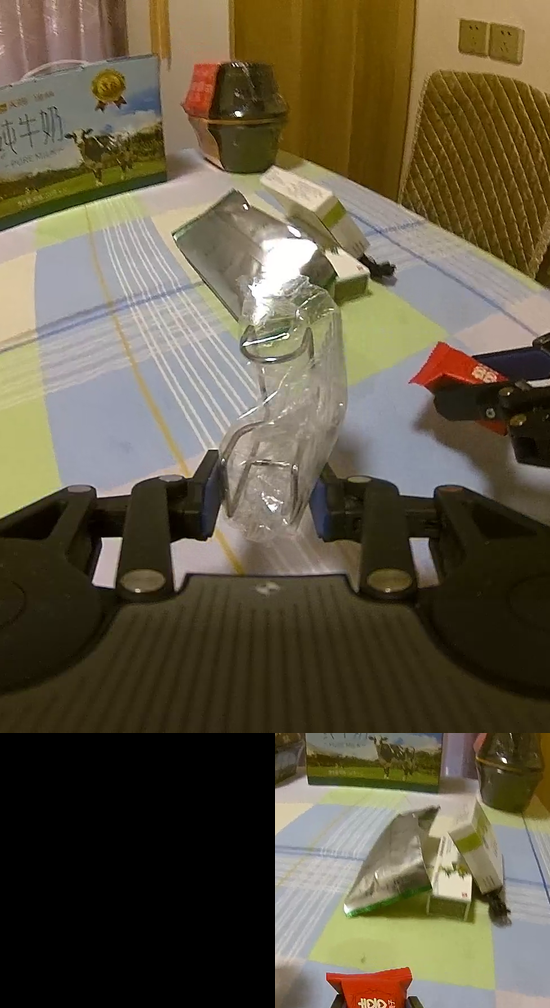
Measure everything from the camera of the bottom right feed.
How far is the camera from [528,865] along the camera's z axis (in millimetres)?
401

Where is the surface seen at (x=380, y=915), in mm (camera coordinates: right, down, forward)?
(-30, 41, 286)

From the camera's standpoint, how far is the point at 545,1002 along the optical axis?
0.694ft

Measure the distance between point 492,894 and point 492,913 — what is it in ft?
0.059

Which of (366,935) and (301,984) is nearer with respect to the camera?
(301,984)

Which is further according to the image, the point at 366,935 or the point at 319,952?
the point at 366,935

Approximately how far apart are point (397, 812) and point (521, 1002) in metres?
0.381

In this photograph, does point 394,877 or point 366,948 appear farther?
point 394,877

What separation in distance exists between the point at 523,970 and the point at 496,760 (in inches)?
15.95

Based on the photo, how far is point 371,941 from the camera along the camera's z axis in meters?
0.255

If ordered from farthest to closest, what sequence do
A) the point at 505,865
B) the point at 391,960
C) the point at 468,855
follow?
the point at 505,865, the point at 468,855, the point at 391,960

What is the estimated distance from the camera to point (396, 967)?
233 mm

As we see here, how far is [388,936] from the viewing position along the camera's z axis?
0.863 ft

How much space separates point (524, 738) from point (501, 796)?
0.388ft

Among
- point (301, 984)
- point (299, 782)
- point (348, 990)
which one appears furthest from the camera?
point (299, 782)

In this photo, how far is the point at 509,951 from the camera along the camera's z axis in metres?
0.259

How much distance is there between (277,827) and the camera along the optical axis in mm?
451

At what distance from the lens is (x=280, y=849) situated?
1.279 feet

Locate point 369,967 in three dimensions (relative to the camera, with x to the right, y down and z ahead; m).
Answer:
(-0.032, 0.073, 0.229)

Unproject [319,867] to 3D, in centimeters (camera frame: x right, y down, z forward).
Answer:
(-10.7, -0.5, 35.5)

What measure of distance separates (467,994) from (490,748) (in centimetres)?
45.8

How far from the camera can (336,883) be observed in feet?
1.082

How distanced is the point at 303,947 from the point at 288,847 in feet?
0.639
